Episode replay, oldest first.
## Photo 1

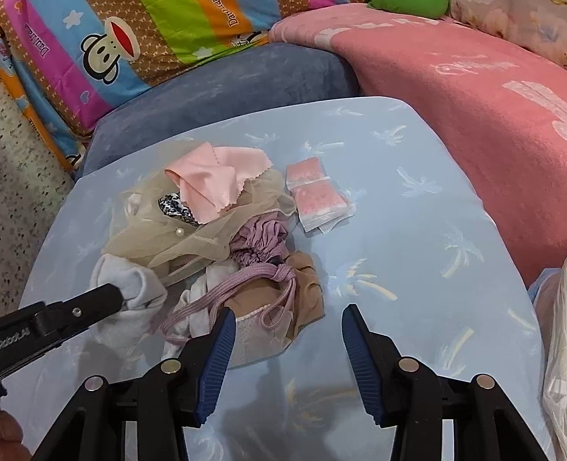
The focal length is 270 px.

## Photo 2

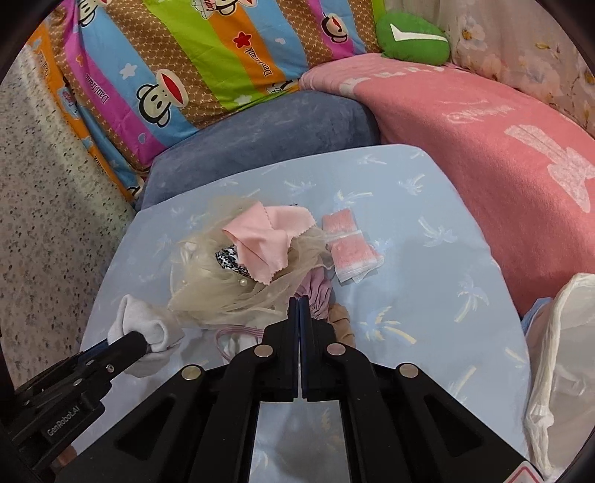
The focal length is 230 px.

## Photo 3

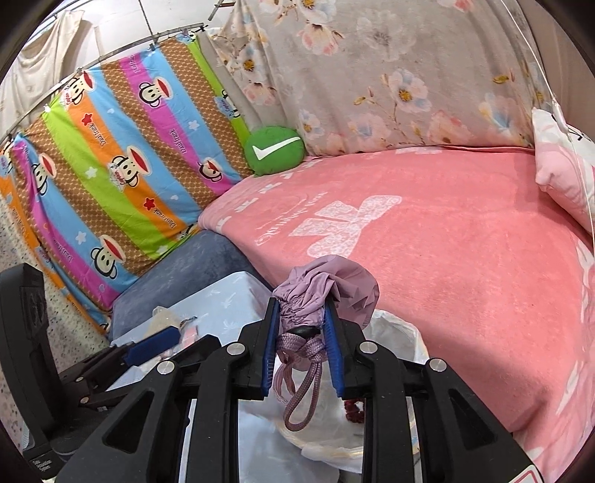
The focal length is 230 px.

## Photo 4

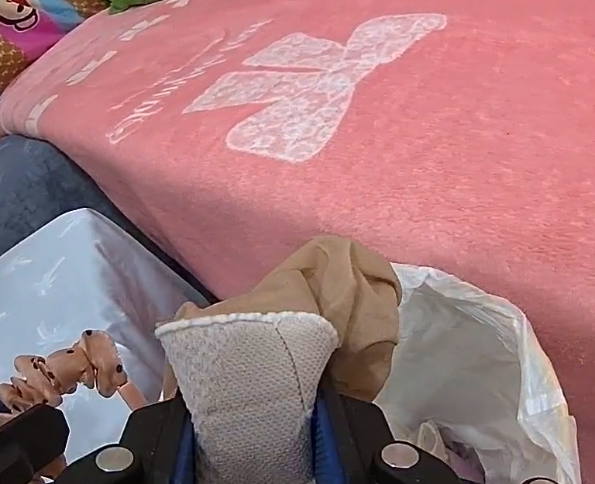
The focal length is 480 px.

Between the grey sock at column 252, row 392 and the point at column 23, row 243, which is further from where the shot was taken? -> The point at column 23, row 243.
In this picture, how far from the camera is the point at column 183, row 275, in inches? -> 25.5in.
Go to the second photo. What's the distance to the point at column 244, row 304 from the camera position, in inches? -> 6.4in.
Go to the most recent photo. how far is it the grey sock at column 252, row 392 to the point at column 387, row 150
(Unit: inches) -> 11.1in.
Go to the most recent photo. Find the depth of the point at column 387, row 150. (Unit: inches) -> 13.7in.
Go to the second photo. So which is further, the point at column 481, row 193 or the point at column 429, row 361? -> The point at column 481, row 193.
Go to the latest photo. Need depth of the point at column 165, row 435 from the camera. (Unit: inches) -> 3.3in.
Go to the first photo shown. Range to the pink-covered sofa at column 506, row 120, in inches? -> 9.7in.
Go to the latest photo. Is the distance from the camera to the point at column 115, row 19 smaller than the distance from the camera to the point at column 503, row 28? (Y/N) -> N.
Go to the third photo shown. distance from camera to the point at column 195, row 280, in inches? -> 33.4in.
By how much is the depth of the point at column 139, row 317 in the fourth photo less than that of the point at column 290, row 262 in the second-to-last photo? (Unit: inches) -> 3.7in.
